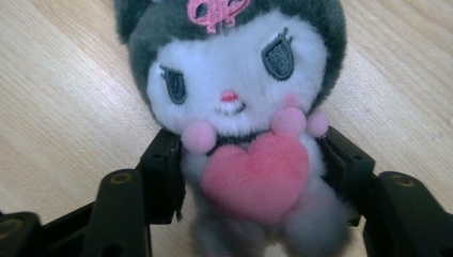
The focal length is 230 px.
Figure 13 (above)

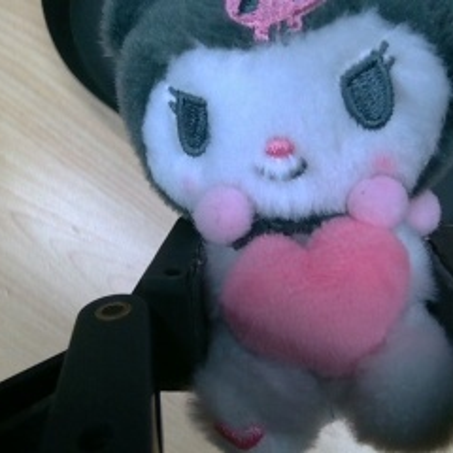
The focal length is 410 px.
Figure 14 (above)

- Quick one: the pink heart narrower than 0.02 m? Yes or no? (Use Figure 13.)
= No.
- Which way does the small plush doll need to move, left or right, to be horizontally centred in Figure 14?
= left
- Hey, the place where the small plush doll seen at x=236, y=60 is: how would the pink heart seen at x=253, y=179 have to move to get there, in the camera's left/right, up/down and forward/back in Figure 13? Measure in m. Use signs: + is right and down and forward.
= (-0.005, -0.036, -0.001)
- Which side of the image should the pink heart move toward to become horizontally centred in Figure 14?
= left
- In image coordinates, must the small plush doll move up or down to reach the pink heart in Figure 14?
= down
